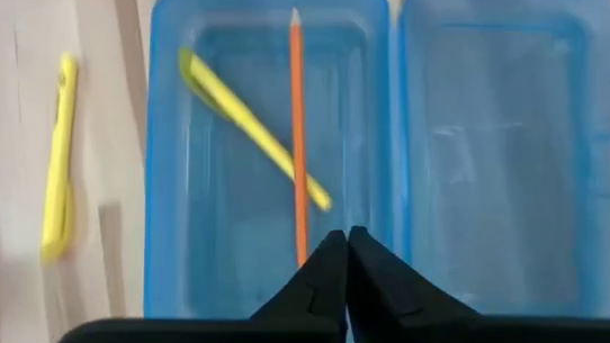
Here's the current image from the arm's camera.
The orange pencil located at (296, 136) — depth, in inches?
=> Approx. 9.5 inches.
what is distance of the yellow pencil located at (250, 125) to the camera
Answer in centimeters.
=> Approx. 23.6 centimeters.
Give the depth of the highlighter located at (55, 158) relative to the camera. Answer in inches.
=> Approx. 9.7 inches.
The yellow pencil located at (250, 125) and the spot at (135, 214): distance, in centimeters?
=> Approx. 9.8 centimeters.
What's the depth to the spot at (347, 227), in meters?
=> Approx. 0.236 meters.
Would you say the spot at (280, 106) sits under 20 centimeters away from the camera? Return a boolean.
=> False
